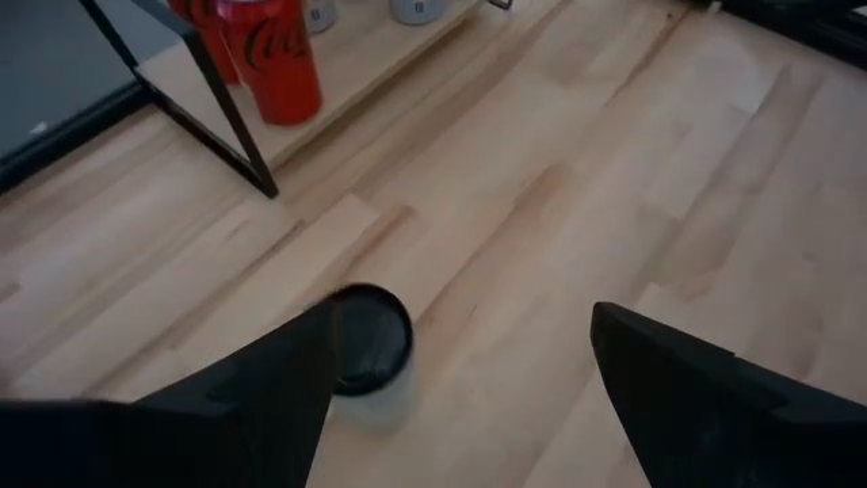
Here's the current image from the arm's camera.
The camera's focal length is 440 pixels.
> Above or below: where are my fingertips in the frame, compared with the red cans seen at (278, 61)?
Below.
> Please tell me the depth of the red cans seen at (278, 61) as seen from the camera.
13.3 inches.
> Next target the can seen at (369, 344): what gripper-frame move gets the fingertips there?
Left by 1.7 inches, down by 2.3 inches and forward by 3.3 inches.
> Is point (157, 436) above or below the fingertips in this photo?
Below.
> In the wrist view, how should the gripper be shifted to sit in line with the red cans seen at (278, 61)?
Left by 5.3 inches and up by 3.0 inches.
